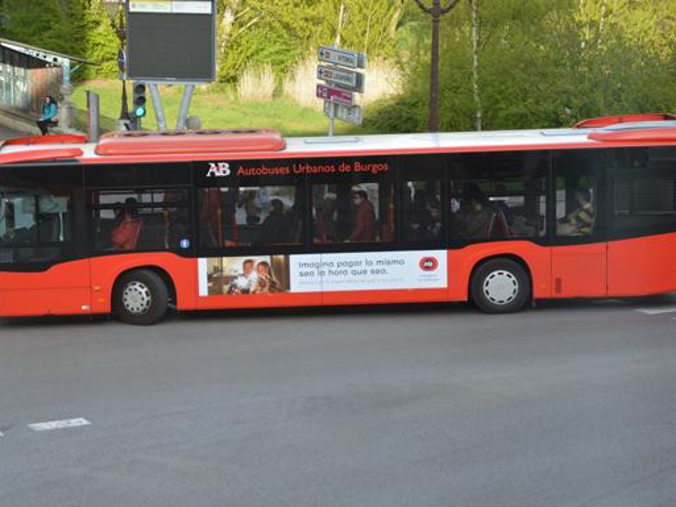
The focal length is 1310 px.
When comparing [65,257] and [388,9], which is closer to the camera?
[65,257]

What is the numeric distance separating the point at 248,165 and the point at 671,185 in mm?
5997

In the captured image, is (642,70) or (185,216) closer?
(185,216)

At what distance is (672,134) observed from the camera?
18.7 m

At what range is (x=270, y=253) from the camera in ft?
60.1

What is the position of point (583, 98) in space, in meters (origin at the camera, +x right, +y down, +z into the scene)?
(7.35, -4.67, 39.49)

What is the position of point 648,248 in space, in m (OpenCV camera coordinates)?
(4.39, -0.07, 18.62)

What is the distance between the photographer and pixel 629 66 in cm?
3907

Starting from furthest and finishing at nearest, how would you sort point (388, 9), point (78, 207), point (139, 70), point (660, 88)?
point (388, 9) → point (660, 88) → point (139, 70) → point (78, 207)

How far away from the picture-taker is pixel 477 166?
60.5 feet

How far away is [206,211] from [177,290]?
118cm

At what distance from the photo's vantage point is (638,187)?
18661 millimetres

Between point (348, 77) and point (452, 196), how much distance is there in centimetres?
1036

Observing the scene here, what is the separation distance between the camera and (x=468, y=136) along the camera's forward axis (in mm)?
18788

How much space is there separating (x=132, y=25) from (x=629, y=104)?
1783cm

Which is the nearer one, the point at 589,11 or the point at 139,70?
the point at 139,70

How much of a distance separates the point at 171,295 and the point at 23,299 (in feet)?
6.75

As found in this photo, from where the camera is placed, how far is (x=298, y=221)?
18.4 m

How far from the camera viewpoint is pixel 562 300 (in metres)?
19.9

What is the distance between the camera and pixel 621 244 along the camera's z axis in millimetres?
18593

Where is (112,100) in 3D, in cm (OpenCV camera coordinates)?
(-898, -610, 5212)

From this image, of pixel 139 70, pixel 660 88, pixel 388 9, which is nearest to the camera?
pixel 139 70

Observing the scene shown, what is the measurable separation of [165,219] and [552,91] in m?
23.4
